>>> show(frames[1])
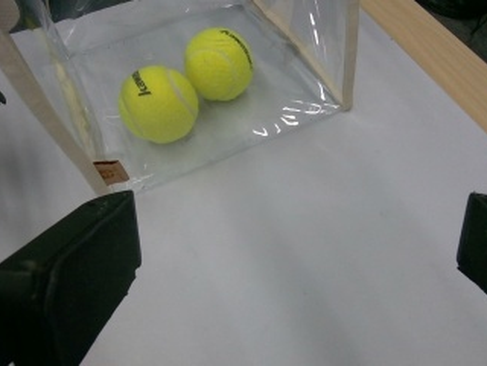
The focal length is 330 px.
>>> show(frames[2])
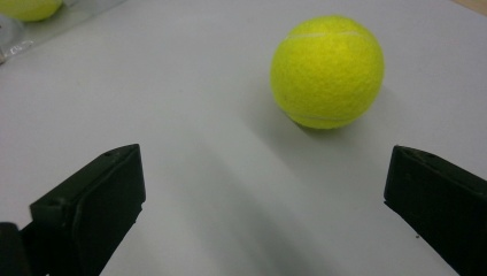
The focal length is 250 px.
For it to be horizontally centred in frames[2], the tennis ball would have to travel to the left.
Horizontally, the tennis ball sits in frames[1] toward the left.
